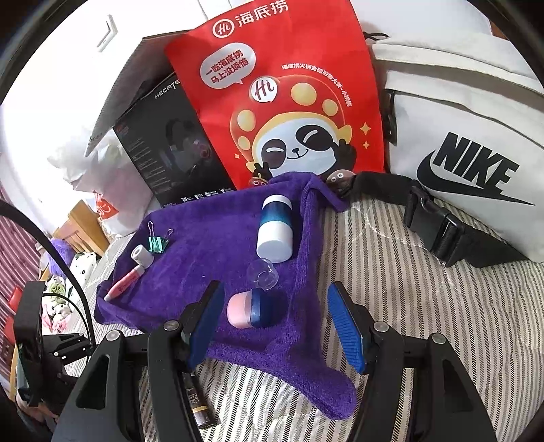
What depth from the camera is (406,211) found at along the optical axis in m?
0.186

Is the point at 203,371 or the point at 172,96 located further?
the point at 172,96

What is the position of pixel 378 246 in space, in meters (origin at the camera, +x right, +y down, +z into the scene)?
(0.103, 0.016, 0.194)

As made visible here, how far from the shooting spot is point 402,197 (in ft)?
0.691

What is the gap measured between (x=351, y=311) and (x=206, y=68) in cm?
28.1

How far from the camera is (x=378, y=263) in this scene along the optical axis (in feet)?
0.593

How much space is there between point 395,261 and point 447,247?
54 mm

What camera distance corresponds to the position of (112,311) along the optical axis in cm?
20.6

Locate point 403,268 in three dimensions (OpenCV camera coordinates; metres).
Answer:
(0.118, 0.035, 0.167)

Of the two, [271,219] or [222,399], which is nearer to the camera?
[222,399]

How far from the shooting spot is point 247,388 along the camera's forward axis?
0.135 m

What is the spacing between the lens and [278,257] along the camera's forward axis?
208 mm

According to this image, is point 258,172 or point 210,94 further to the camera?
point 258,172

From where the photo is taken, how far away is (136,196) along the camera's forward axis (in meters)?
0.380

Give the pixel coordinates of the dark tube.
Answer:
(200, 404)

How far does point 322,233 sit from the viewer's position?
0.752 ft

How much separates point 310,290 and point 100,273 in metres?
0.508

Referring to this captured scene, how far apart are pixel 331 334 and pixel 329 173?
0.636ft
